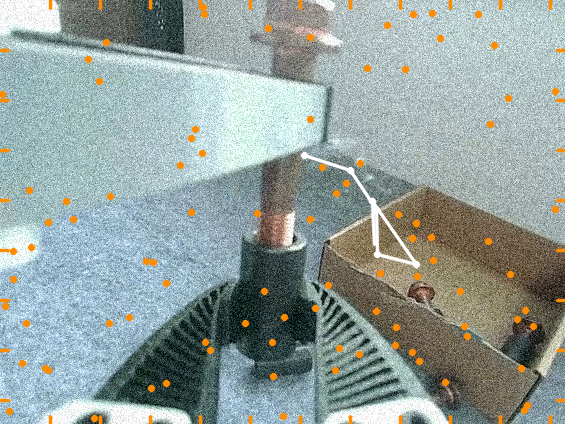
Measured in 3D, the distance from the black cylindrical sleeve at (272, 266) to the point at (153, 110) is six centimetres.
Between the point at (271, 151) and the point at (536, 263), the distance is thirty-three centimetres.
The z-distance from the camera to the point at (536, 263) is thirty-four centimetres.
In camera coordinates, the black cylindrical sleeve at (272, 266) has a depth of eleven centimetres.
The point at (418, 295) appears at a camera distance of thirty centimetres.
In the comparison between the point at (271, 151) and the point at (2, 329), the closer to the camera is the point at (271, 151).
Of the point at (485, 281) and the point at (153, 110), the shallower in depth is the point at (153, 110).
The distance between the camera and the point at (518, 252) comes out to thirty-four centimetres.
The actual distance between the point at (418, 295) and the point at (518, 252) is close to eleven centimetres.
